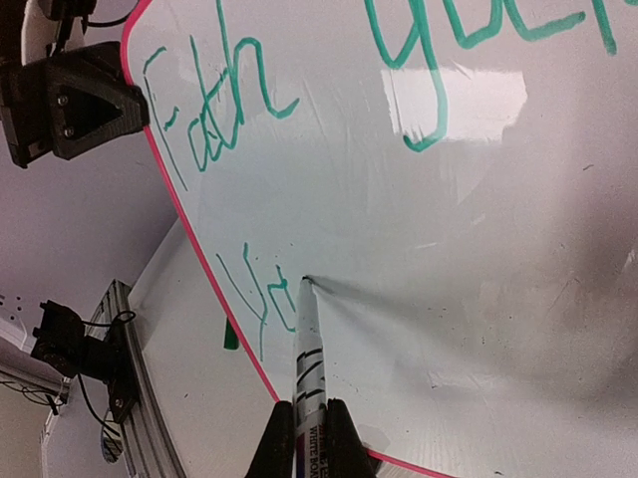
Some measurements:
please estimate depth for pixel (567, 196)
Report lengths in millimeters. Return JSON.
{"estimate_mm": 70}
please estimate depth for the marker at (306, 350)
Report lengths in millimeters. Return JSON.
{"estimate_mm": 113}
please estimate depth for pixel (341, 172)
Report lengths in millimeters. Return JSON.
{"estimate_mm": 111}
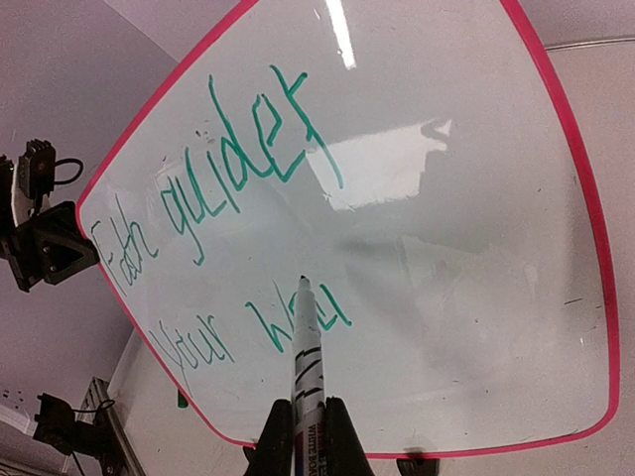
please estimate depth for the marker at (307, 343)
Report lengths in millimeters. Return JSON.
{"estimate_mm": 111}
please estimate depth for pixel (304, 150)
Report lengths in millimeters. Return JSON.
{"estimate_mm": 150}
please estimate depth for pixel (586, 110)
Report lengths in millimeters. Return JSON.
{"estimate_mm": 243}
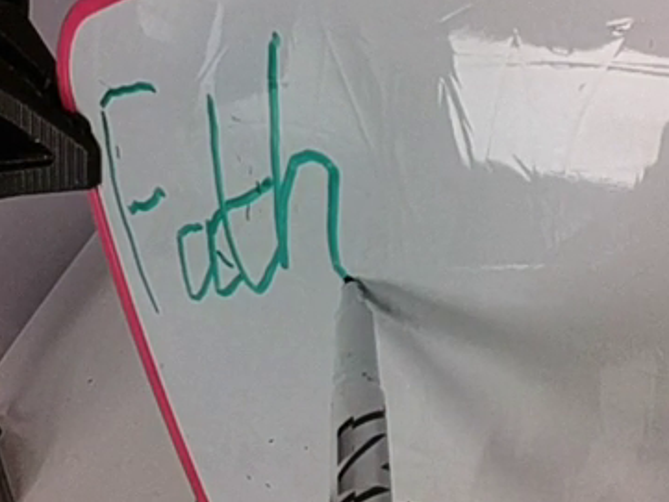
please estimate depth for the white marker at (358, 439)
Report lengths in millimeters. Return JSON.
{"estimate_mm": 108}
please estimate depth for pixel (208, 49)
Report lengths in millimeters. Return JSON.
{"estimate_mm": 145}
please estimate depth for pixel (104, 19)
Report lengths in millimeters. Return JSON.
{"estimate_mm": 164}
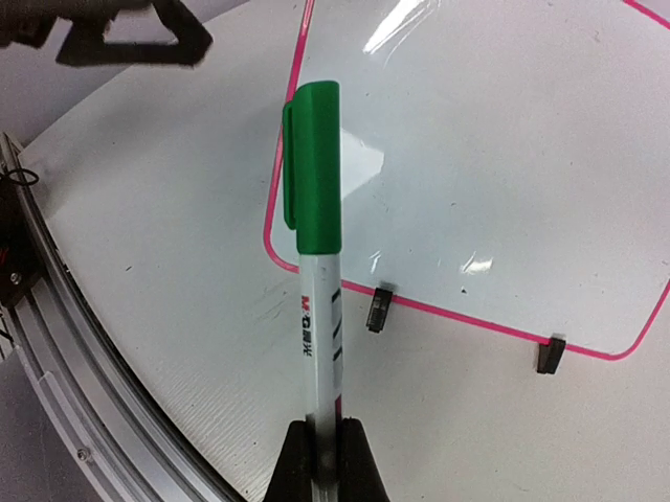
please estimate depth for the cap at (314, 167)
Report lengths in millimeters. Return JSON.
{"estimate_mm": 81}
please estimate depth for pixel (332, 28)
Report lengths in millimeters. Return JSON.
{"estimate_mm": 212}
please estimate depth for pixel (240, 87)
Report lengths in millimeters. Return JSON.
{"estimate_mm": 423}
